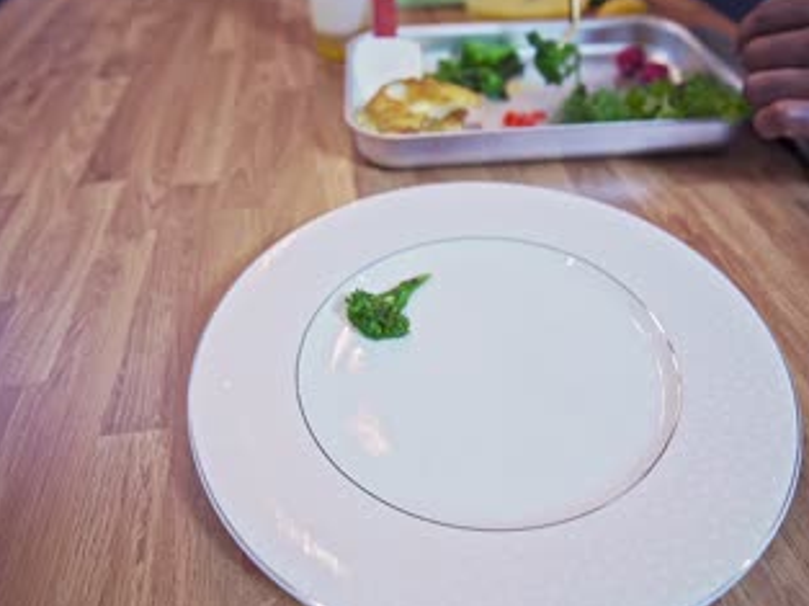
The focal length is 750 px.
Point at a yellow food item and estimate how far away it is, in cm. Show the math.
Pixel: (418, 107)
Edges: (359, 112), (480, 99)
Span in the image = sqrt((480 - 359)^2 + (112 - 99)^2) = 122 px
Actual span ≈ 8.5 cm
Distance = focal length * actual span / span in the image = 750 * 8.5 / 122 = 52.3 cm
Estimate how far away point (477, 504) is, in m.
0.318
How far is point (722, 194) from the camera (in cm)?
49.2
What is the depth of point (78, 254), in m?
0.456
